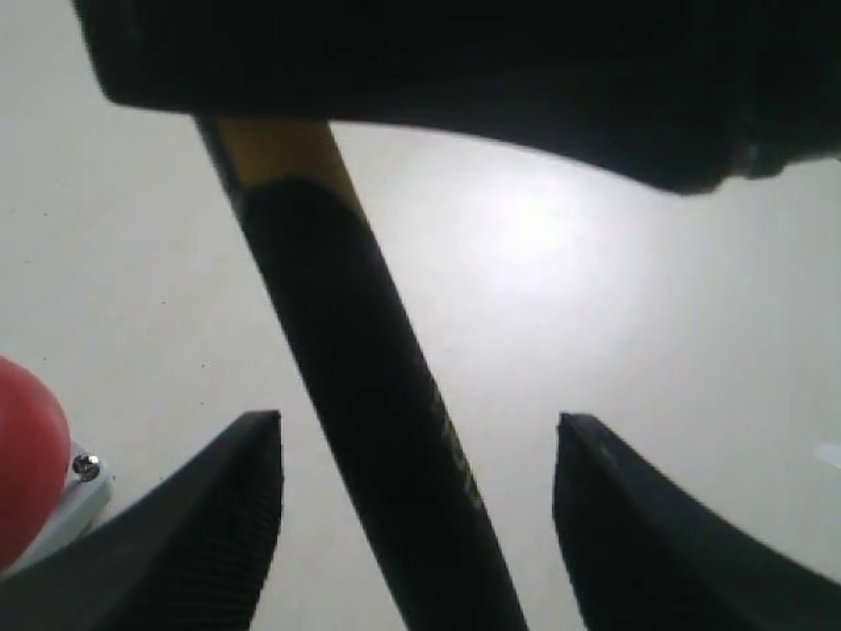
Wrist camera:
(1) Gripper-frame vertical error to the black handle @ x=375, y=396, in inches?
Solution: up 1 in
